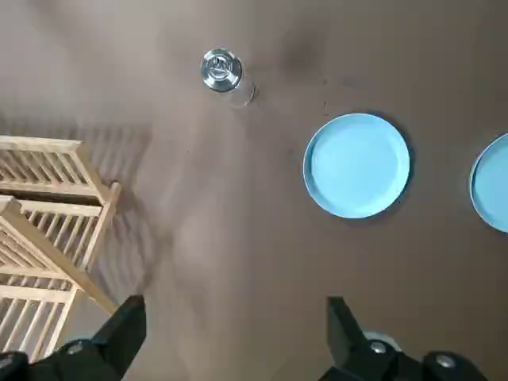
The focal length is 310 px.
1. Edge to edge, how wide is the blue plate located at (357, 156)? No need to be exact.
19 cm
2. Camera-to-blue plate located at (357, 156) range? No need to be exact.
56 cm
